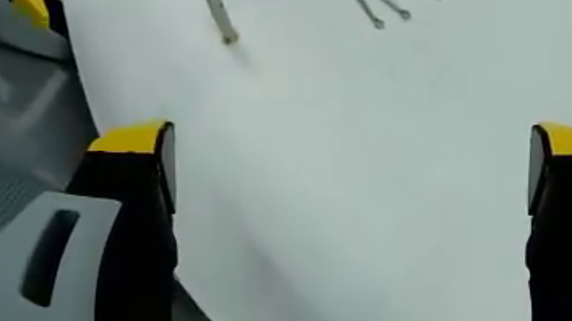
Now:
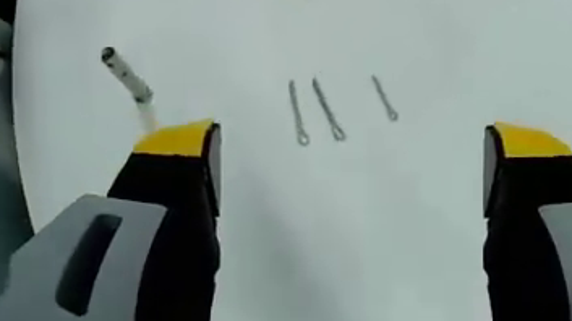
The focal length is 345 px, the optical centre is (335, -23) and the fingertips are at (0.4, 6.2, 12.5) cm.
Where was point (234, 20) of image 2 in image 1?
out of view
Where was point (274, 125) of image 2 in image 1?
[351, 21]
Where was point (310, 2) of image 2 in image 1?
out of view
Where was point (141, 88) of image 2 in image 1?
[229, 29]
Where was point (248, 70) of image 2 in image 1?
out of view
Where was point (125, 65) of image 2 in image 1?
out of view
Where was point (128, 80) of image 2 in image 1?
[221, 16]
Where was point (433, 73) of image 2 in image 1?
out of view
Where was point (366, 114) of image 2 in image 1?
out of view
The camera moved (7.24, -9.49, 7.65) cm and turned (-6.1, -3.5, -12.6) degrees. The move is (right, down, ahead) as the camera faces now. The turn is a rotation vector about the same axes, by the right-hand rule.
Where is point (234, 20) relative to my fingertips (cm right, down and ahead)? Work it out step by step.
In image 1: out of view, so can't triangulate
Estimated depth ≈ 29.6 cm
Right of the camera ≈ -9.0 cm
Down from the camera ≈ 3.8 cm
From the fingertips = (right, down, depth) − fingertips = (-9.0, 3.8, 29.6) − (0.4, 6.2, 12.5) = (-9.4, -2.4, 17.1) cm
Between the fingers? no
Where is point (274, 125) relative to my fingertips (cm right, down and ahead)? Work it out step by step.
In image 1: (351, 21)
Lens distortion: too large to triangulate
Estimated depth ≈ 23.0 cm
Right of the camera ≈ -4.4 cm
Down from the camera ≈ 10.7 cm
From the fingertips = (right, down, depth) − fingertips = (-4.4, 10.7, 23.0) − (0.4, 6.2, 12.5) = (-4.8, 4.5, 10.5) cm
Between the fingers? no
